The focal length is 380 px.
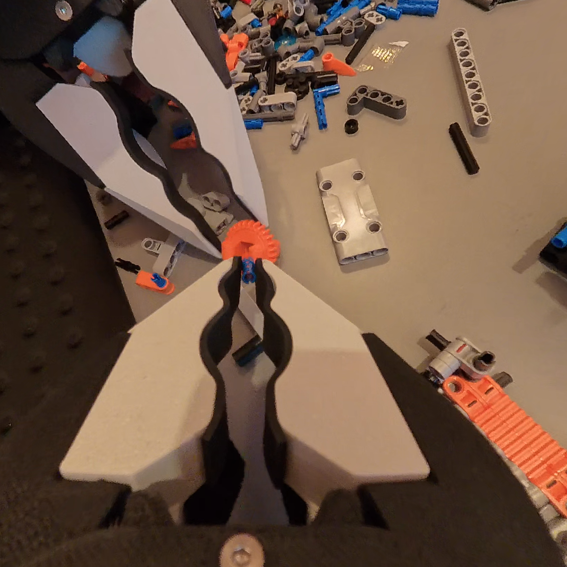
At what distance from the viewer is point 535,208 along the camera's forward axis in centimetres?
18.3

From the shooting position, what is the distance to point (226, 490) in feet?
0.520

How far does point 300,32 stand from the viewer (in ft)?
0.853

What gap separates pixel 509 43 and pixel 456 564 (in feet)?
0.854

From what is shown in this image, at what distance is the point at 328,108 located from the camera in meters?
0.237

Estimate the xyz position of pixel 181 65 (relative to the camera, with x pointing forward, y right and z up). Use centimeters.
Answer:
(15.0, -4.2, 8.6)

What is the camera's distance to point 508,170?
194 mm

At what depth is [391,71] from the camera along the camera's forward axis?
0.236 metres

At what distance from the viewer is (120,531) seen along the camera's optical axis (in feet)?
0.160

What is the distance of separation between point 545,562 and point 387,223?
6.19 inches

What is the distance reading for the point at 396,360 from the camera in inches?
3.51

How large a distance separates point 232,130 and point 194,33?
3.7 centimetres

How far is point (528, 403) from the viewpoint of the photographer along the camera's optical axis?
0.152 meters

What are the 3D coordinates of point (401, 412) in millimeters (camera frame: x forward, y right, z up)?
(76, 23, -26)

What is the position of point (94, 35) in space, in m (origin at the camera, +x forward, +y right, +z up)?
(0.154, -0.080, 0.103)
